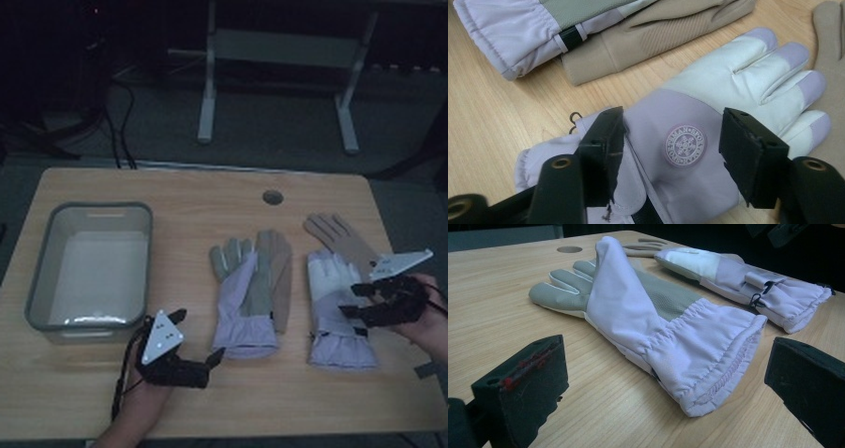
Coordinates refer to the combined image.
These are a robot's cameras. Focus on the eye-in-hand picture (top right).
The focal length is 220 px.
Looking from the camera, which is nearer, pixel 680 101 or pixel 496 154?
pixel 680 101

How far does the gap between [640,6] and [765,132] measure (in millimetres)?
171

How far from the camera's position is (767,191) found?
0.234 feet

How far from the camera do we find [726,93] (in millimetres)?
154

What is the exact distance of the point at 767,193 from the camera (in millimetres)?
71

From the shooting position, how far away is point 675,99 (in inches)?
6.06

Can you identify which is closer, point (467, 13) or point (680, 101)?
point (680, 101)

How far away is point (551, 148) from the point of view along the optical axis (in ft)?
0.507

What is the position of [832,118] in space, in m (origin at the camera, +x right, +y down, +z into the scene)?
(0.163, 0.006, 0.188)

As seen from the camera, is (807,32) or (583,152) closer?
(583,152)

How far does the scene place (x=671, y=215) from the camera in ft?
0.460

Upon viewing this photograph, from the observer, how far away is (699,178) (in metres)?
0.143

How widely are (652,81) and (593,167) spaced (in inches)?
5.69

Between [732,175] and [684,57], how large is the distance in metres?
0.151

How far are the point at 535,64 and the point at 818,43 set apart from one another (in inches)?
10.74

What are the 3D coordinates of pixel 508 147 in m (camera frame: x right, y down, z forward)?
(-0.117, 0.030, 0.186)

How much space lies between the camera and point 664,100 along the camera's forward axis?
155 millimetres
